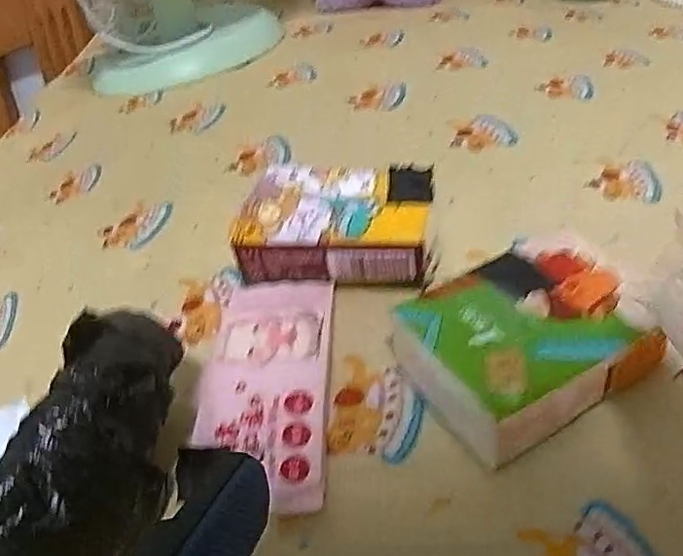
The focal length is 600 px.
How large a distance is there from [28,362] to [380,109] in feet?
0.765

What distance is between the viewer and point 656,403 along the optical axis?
0.161 meters

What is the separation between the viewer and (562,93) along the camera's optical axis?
0.333 m

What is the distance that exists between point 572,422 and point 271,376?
0.092 metres

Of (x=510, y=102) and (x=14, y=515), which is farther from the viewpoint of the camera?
(x=510, y=102)

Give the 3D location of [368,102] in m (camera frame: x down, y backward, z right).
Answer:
(-0.105, -0.354, 0.013)

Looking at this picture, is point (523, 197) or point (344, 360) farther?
point (523, 197)

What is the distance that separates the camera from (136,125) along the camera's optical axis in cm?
38.4

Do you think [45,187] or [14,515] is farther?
[45,187]

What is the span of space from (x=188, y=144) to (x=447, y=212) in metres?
0.174

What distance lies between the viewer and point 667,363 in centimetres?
17.1

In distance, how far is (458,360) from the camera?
6.16 inches

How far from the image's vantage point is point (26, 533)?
4.78 inches

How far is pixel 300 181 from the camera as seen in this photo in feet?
0.787

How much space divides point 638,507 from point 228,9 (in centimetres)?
52.6

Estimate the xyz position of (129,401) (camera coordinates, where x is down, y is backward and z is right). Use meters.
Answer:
(0.032, -0.151, -0.058)

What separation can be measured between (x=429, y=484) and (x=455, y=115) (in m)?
0.228

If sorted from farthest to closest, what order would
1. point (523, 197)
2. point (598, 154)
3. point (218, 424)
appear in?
1. point (598, 154)
2. point (523, 197)
3. point (218, 424)

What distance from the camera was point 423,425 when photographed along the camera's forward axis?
17.3 cm

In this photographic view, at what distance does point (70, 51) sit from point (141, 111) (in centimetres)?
30.7

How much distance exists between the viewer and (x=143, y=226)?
282 millimetres

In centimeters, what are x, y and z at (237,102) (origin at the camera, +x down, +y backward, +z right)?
(-11.4, -38.3, -7.3)

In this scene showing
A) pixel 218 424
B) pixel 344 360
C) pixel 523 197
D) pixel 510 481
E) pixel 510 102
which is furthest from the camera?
pixel 510 102
